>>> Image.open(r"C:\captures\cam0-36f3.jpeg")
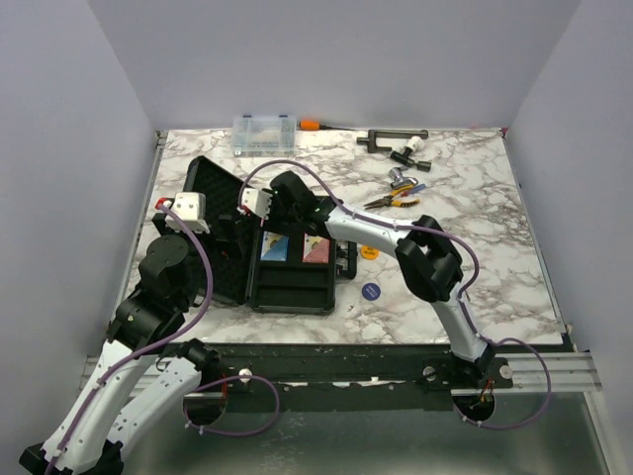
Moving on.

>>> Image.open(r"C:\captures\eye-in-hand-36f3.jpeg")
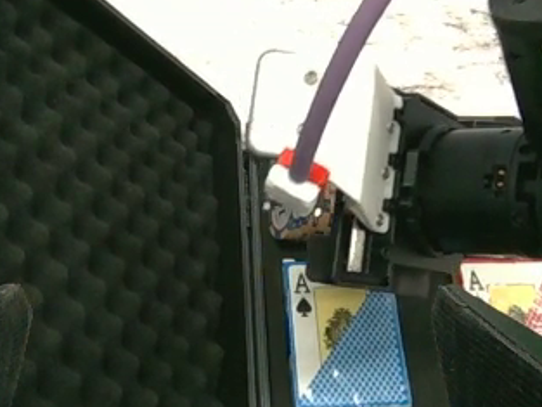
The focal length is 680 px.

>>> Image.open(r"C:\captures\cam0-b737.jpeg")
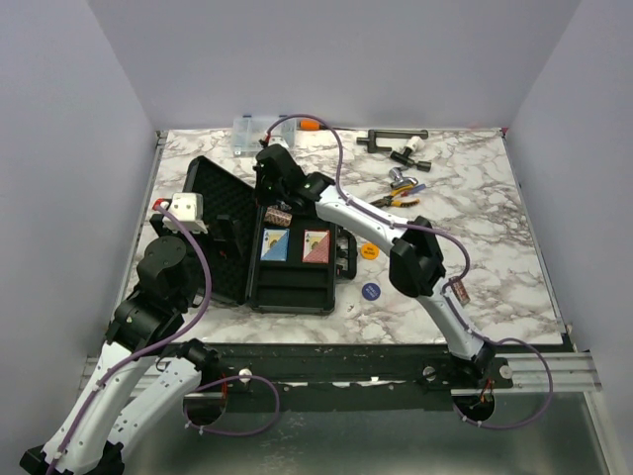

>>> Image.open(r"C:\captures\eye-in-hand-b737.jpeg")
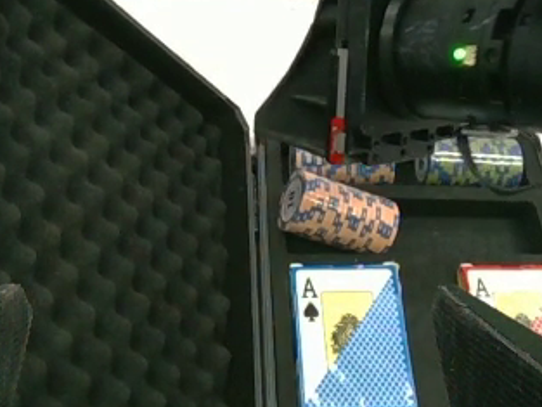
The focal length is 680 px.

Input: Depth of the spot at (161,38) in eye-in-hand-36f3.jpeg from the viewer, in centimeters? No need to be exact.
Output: 58 cm
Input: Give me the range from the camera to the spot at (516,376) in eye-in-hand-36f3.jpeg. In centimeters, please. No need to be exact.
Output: 10 cm
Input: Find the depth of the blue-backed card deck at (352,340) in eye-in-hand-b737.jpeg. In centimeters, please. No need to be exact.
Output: 39 cm
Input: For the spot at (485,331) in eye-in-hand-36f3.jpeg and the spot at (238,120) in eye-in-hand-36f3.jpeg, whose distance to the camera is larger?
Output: the spot at (238,120) in eye-in-hand-36f3.jpeg
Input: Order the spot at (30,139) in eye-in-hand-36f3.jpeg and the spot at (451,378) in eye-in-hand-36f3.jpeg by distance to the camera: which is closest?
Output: the spot at (451,378) in eye-in-hand-36f3.jpeg
